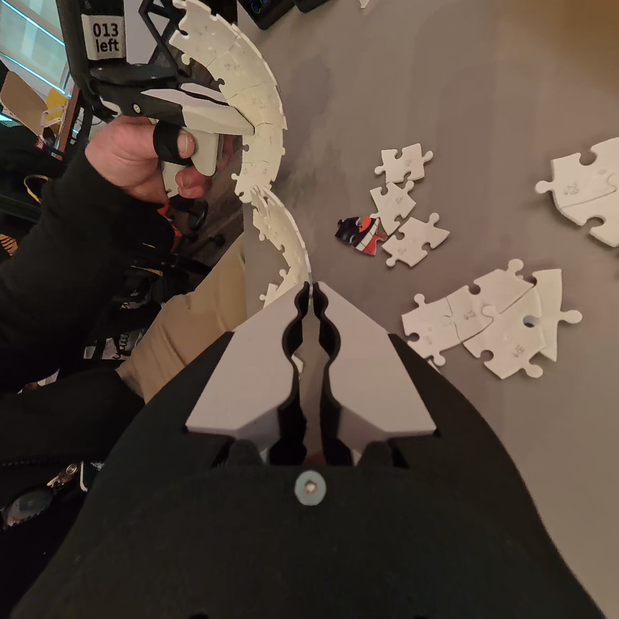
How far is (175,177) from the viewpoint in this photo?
27.8 cm

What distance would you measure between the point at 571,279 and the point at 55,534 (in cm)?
41.1

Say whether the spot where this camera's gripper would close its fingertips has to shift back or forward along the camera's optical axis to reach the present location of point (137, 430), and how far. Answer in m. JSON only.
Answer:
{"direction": "back", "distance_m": 0.090}

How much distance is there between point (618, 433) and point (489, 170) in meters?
0.14

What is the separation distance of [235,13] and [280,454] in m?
1.83

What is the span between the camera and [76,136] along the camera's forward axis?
1935mm

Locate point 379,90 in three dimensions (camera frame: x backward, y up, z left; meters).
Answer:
(-0.208, 0.176, -0.056)

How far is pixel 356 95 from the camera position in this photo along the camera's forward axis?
223 mm

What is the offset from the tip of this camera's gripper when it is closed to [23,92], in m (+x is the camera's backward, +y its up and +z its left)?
(-1.592, 1.446, 1.925)

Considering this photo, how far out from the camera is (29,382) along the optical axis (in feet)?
1.19

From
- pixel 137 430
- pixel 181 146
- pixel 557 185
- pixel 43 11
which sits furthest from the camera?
pixel 43 11

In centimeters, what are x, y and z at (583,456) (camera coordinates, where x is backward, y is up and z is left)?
(-10.5, -5.9, -11.0)

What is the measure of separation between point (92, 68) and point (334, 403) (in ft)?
1.10

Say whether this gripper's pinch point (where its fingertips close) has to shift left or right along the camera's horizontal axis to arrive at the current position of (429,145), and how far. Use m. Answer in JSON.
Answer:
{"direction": "right", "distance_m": 0.079}

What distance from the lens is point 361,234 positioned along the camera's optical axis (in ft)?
0.61

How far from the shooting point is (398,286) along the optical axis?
16.7 cm

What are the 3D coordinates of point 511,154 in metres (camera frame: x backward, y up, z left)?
(-0.141, 0.084, -0.110)

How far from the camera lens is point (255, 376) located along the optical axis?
0.08 meters

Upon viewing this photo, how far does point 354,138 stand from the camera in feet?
0.71

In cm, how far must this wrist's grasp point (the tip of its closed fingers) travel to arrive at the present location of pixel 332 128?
17.0

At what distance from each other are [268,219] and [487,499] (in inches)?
6.82

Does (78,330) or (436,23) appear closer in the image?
(436,23)

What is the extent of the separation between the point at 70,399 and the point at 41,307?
12.7 cm

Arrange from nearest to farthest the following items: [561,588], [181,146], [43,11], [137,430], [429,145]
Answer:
1. [561,588]
2. [137,430]
3. [429,145]
4. [181,146]
5. [43,11]

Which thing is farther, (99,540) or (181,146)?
(181,146)

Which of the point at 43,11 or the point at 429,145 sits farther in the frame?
the point at 43,11

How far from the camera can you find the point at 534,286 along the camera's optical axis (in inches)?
4.88
